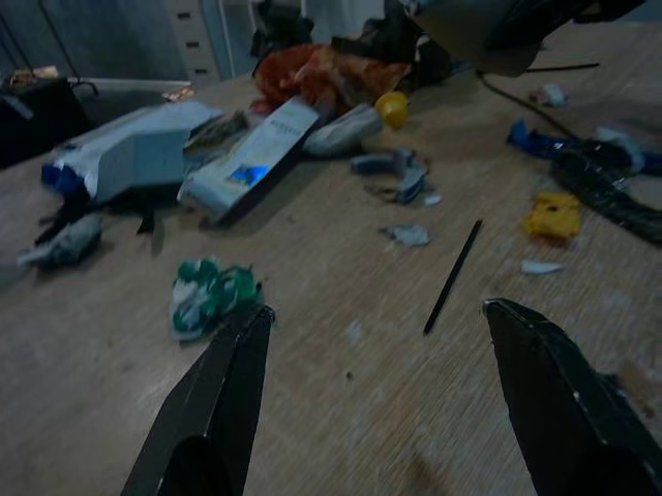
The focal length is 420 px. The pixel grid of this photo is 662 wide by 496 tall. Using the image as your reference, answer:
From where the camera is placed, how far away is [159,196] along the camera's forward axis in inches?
13.20

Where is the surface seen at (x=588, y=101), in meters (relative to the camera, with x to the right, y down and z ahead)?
(0.234, -0.137, 0.392)

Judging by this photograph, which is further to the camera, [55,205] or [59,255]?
[55,205]

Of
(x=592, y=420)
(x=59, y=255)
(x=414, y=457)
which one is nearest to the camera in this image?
(x=592, y=420)

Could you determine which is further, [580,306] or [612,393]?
[580,306]

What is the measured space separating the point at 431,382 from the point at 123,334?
0.166m

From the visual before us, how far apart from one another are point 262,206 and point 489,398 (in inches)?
8.33

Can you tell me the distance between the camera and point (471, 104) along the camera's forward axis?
42.0 cm

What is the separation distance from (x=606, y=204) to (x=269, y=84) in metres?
0.307

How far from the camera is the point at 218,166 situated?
0.320 meters

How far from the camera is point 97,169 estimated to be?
359 mm

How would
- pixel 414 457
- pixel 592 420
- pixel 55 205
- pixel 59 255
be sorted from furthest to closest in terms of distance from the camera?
pixel 55 205, pixel 59 255, pixel 414 457, pixel 592 420

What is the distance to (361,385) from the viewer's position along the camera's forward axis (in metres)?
0.186

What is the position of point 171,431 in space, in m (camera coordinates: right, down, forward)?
(-0.026, 0.029, 0.066)

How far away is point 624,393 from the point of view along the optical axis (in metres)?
0.167

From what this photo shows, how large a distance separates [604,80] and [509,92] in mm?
98

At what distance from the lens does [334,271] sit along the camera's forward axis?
0.249 meters

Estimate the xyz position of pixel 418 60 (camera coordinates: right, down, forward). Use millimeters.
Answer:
(86, -201, 448)

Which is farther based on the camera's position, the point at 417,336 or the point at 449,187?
the point at 449,187

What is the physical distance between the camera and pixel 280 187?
338 mm

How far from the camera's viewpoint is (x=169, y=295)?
252 mm

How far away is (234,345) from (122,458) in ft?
0.425

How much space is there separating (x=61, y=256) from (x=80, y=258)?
1.2 centimetres
